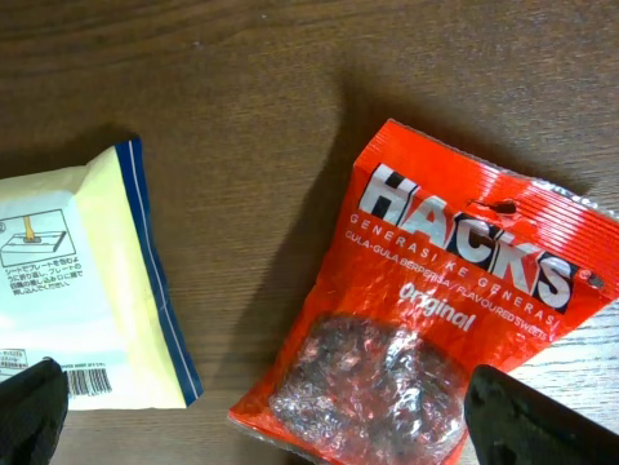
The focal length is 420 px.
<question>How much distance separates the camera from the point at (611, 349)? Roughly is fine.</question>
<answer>That's 210 millimetres.</answer>
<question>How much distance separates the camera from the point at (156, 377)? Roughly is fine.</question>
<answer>That's 191 millimetres.</answer>
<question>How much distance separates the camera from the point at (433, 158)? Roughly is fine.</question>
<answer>That's 152 millimetres.</answer>
